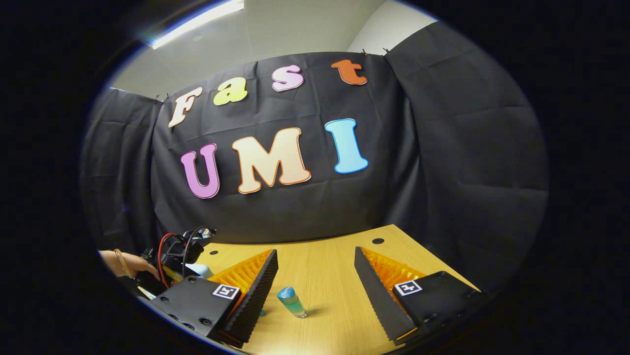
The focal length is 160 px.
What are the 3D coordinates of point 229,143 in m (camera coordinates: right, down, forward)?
(-0.460, -0.245, 0.746)

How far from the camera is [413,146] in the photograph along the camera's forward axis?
770 mm

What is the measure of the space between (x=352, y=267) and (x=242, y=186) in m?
0.653

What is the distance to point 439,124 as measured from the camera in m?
0.597

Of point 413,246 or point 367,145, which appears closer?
point 413,246

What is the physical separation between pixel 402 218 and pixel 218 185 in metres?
1.036

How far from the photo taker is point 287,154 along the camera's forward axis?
758 millimetres

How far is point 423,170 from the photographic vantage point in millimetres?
784

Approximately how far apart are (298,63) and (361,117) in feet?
2.034

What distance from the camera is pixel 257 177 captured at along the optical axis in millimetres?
756

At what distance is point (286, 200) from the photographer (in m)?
0.760

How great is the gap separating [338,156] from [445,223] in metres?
0.747

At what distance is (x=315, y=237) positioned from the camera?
79.0cm

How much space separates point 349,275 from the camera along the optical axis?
451 mm

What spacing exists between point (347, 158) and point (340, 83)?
54.3 centimetres

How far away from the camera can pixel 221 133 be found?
2.442 feet

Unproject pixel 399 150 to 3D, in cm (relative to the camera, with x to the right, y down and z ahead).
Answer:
(47.5, -20.9, 77.9)

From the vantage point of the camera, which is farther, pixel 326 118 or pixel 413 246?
pixel 326 118

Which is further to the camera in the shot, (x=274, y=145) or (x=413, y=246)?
(x=274, y=145)

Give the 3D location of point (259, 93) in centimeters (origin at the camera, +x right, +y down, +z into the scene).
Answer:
(-33.1, -60.4, 76.0)

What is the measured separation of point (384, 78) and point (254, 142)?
3.139ft
